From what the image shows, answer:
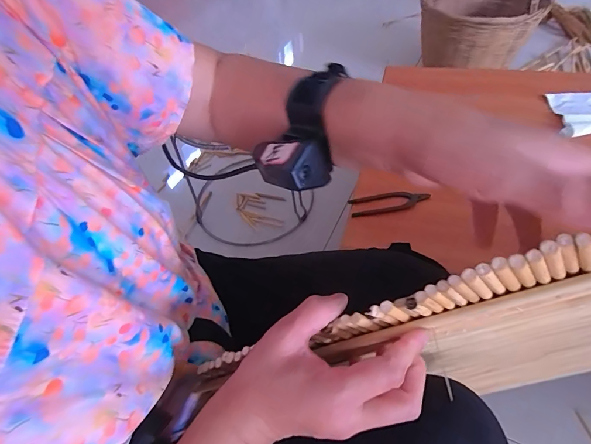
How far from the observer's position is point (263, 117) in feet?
0.932

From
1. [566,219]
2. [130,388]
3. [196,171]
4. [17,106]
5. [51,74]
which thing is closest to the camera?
[566,219]

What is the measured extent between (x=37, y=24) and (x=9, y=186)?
10.2 cm

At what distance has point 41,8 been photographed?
202 mm

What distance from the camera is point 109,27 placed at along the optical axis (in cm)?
23.2

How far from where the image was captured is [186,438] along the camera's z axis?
23.3 centimetres

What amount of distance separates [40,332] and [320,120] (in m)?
0.212

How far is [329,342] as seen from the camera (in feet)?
0.882

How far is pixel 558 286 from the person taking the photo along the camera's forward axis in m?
0.198

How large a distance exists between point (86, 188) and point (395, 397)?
237 mm

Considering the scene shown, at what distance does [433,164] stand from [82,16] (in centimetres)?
23.4

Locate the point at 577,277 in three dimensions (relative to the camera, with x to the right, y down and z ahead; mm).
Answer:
(159, 31, 194)

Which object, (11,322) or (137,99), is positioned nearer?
(11,322)

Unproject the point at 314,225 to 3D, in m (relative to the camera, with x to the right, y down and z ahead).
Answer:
(0.059, 0.010, 1.069)

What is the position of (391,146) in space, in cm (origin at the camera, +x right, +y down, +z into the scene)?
(5.7, -4.6, 20.7)

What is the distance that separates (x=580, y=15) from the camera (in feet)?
4.921

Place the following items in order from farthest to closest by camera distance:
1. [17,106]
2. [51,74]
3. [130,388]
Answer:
[130,388] > [51,74] > [17,106]

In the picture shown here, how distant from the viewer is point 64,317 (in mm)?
194

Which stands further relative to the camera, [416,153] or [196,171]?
[196,171]

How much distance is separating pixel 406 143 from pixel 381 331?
13.4 cm

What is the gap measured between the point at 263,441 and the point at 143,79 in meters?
0.276

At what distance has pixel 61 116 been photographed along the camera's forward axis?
0.690 ft

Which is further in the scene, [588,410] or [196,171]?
[196,171]
